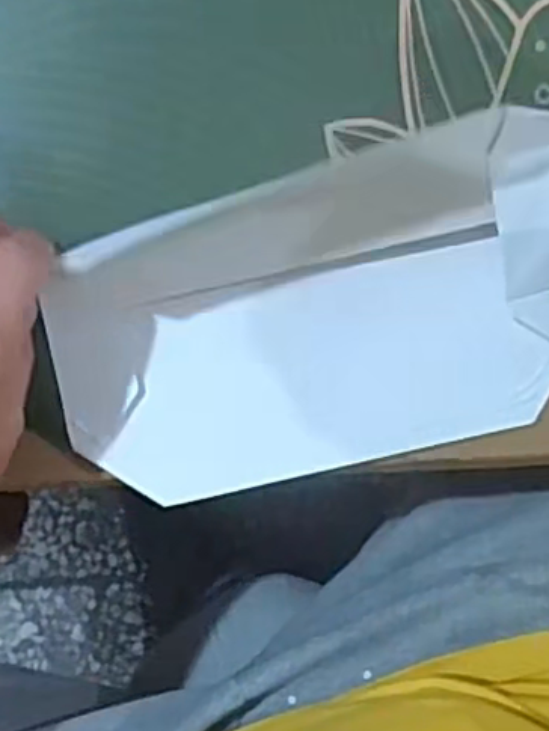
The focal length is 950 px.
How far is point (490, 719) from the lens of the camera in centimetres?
34.4

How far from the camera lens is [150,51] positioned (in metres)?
0.40

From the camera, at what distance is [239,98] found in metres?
0.40

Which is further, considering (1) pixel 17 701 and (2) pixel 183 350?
(1) pixel 17 701

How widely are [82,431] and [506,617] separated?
8.29 inches

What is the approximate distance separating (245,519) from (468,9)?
27.85 inches

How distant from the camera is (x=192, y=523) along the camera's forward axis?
1.03m

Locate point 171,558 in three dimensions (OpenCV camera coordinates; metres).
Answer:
(-0.113, 0.215, 1.033)

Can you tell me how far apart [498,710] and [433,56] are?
0.26 metres

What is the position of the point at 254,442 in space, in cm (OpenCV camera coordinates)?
(-0.8, 3.3, 39.8)

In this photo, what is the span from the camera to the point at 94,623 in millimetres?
1035

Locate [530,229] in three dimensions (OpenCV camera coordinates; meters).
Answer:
(0.104, -0.054, 0.386)

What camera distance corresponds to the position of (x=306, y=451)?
0.40 metres

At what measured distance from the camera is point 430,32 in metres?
0.39

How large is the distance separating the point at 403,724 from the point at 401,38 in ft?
0.88

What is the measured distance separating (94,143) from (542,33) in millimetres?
187

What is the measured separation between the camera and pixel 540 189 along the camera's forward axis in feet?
1.25

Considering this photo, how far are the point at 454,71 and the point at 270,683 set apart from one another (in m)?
0.27

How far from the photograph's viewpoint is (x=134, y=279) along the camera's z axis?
390 mm
